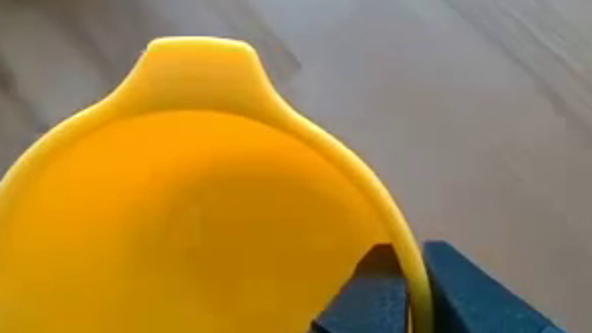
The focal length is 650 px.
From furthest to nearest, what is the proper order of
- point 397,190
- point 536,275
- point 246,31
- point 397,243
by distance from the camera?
point 246,31, point 397,190, point 536,275, point 397,243

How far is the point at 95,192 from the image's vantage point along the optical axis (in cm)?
12.0

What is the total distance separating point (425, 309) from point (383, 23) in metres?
0.161

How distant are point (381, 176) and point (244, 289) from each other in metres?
0.104

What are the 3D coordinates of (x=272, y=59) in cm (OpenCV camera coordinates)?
(-0.8, -4.1, 25.0)

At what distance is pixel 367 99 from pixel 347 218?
4.43 inches

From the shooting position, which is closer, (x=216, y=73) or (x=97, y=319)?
(x=216, y=73)

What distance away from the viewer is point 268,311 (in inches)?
5.26

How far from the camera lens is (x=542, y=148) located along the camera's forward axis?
0.205 m

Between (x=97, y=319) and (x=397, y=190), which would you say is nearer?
(x=97, y=319)

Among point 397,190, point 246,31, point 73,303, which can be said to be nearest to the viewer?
point 73,303

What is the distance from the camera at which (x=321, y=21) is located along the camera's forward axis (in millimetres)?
243

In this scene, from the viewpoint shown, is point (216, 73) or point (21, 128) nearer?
point (216, 73)

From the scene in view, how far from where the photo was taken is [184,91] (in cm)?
9.9

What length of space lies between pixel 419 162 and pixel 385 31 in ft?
0.161

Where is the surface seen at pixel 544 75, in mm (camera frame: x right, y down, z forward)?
(82, -30, 207)

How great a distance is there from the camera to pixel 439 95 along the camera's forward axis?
22.1cm

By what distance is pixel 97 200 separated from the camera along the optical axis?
12.2cm

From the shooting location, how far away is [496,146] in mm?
211

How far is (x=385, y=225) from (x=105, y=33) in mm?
222

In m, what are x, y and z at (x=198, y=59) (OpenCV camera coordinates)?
(-0.014, -0.016, 0.098)

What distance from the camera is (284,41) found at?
0.816 ft

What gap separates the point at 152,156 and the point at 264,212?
24 mm
